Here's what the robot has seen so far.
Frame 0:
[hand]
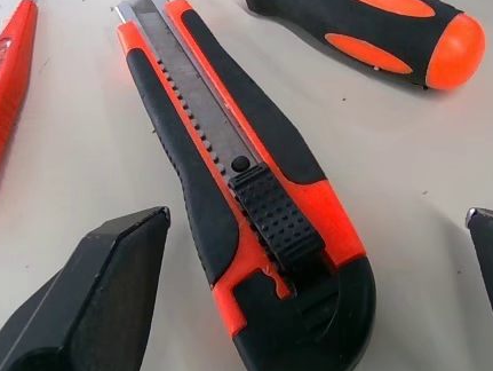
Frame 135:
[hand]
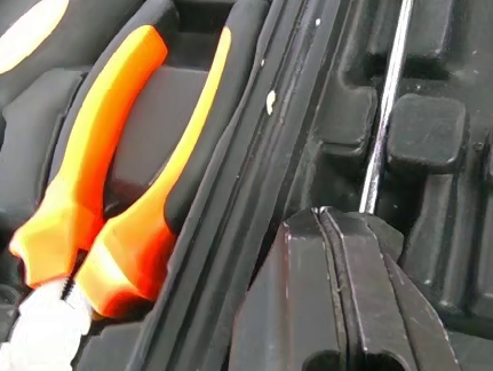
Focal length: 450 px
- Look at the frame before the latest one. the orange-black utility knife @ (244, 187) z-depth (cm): 10.6
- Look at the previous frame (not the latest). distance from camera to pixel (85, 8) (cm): 18.2
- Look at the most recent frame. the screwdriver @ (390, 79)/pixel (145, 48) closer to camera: screwdriver @ (390, 79)
